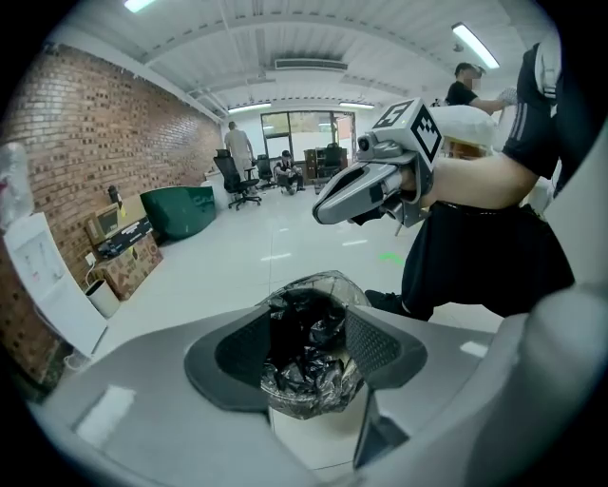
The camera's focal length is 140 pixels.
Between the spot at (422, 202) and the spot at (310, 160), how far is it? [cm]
433.8 cm
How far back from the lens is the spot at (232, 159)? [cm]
231.6 cm
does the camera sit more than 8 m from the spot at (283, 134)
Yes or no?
No
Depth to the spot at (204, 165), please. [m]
2.737 m
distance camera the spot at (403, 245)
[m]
1.000 m
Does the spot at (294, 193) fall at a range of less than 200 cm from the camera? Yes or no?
No
